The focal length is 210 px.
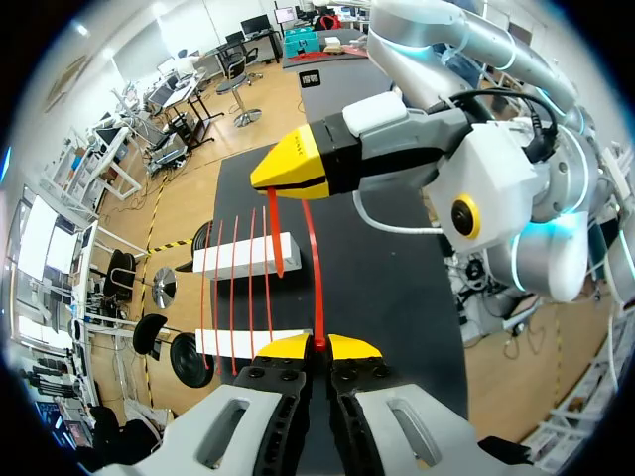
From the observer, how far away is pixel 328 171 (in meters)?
0.114

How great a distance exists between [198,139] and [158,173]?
0.748 m

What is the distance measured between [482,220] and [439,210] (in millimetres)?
50

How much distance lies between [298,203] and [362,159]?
1.799 ft

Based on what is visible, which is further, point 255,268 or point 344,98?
point 344,98

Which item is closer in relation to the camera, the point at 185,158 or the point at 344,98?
the point at 344,98

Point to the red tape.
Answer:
(318, 293)

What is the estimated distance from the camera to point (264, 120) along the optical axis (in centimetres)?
205.1

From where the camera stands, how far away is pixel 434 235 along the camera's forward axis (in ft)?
1.817

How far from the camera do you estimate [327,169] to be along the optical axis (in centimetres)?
11.2

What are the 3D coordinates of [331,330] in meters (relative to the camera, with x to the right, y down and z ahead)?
(0.024, 0.215, 0.499)

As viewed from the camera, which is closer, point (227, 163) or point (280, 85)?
point (227, 163)

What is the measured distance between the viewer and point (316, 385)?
0.445 meters

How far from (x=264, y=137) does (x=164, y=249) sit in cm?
151.7

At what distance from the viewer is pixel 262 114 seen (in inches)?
83.08

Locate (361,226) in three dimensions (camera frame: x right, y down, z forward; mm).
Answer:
(112, -54, 590)

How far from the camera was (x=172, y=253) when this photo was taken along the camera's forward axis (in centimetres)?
157.7

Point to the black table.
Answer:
[393,288]

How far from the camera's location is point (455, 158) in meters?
0.100
